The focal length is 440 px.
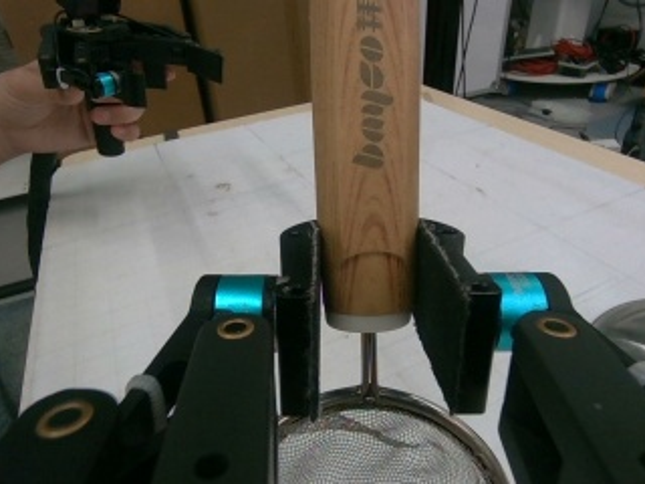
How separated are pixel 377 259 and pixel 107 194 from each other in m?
0.448

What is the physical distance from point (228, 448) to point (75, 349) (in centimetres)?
27.7

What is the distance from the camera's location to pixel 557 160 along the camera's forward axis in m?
0.450

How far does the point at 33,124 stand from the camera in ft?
1.230

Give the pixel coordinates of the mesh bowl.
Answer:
(379, 454)

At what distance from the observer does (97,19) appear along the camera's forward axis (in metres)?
0.349

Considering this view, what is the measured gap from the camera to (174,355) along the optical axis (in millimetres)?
72

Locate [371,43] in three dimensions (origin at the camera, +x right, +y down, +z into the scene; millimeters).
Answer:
(10, -39, 86)

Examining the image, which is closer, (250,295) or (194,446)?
(194,446)

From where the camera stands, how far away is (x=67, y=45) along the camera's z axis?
32.3cm

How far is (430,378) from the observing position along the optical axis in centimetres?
23.6

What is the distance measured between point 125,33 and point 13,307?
0.946 ft

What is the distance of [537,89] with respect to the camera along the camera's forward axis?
115.68 inches

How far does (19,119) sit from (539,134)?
1.826 ft

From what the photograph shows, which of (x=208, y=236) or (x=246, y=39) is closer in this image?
(x=208, y=236)

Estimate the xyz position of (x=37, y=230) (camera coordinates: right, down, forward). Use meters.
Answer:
(-0.286, -0.011, 0.435)

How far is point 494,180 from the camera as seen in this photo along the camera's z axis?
0.423 meters

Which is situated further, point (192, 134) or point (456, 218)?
point (192, 134)
